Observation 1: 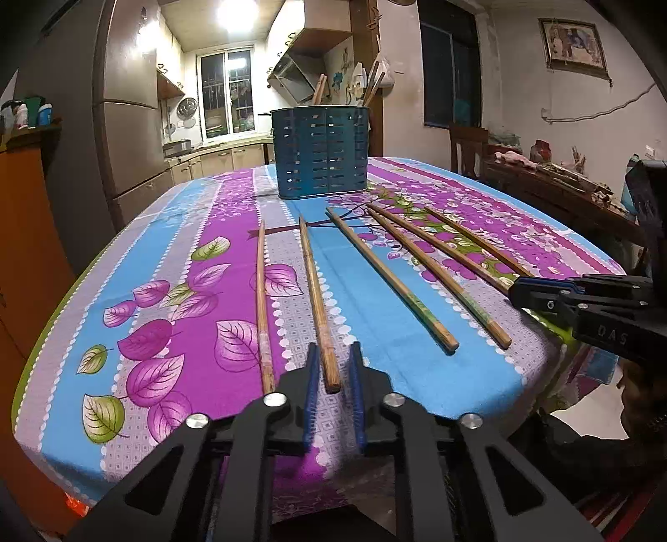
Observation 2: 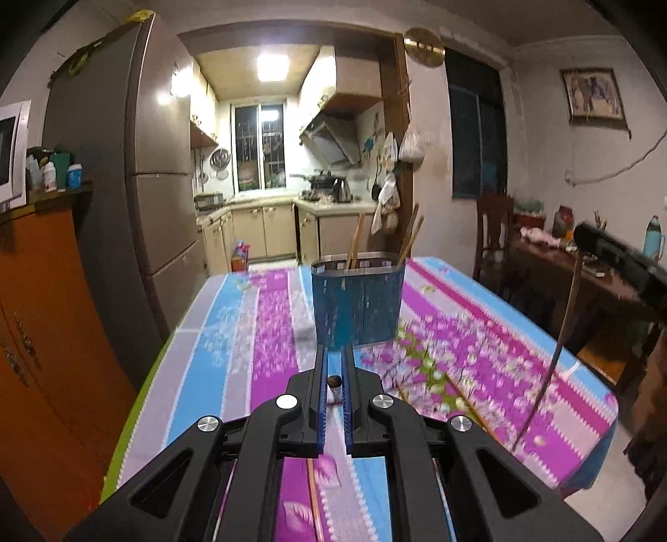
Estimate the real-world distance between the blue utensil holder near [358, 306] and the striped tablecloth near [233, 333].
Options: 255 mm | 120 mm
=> 255 mm
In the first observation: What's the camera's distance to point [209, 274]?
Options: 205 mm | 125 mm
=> 205 mm
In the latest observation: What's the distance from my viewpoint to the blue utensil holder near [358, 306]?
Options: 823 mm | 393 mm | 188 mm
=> 393 mm
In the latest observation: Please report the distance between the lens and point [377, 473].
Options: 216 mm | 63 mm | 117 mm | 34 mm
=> 216 mm
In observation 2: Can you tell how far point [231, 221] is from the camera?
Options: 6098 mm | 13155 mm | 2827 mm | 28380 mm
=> 2827 mm
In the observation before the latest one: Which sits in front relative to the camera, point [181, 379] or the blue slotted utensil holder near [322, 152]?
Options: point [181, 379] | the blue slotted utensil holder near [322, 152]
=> point [181, 379]
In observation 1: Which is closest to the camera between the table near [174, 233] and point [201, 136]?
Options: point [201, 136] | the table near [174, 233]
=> the table near [174, 233]
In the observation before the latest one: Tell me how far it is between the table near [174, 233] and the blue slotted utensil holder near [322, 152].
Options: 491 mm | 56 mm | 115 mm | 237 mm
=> 237 mm
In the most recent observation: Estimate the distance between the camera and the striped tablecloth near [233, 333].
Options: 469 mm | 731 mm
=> 469 mm
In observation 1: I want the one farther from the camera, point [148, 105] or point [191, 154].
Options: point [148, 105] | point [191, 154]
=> point [191, 154]
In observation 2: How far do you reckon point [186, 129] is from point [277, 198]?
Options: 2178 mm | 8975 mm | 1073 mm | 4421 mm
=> 2178 mm
